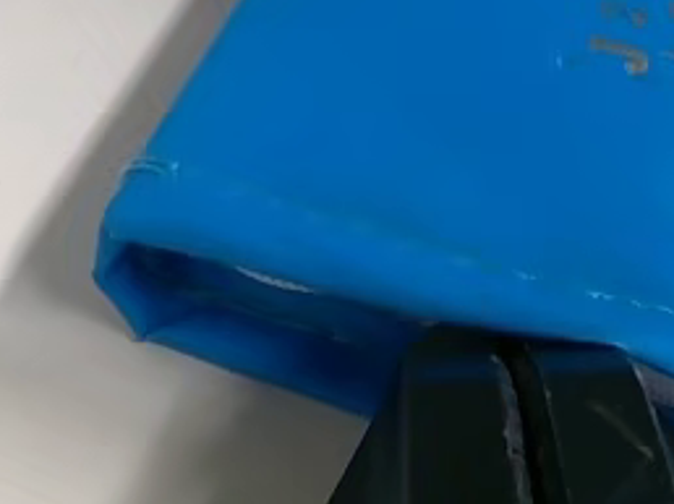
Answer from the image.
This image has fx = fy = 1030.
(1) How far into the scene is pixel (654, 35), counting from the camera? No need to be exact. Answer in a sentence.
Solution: Along the camera's viewing axis, pixel (654, 35) is 11 cm out.
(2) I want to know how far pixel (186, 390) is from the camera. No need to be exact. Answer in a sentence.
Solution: In this image, the depth of pixel (186, 390) is roughly 10 cm.
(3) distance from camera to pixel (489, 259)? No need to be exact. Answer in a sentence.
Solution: Pixel (489, 259) lies at roughly 9 cm from the camera.
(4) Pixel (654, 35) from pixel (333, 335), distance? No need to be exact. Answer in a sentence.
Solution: Taking depth into account, pixel (654, 35) and pixel (333, 335) are 5 cm apart.
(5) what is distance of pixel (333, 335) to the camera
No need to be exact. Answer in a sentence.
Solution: From the viewpoint of this photo, pixel (333, 335) is 10 cm away.
